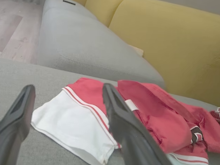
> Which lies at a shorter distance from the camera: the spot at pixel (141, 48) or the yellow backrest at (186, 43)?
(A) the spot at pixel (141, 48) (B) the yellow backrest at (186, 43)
B
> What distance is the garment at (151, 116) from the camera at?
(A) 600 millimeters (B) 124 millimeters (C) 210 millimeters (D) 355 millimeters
D
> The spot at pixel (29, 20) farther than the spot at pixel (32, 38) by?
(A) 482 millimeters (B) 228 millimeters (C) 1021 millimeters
A
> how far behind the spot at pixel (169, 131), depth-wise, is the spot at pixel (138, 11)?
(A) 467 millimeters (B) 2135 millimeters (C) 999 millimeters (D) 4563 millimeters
C
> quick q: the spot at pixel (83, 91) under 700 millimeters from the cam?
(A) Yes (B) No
A
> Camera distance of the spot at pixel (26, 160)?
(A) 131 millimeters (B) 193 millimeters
B
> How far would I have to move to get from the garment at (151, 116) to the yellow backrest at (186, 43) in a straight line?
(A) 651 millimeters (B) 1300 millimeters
A
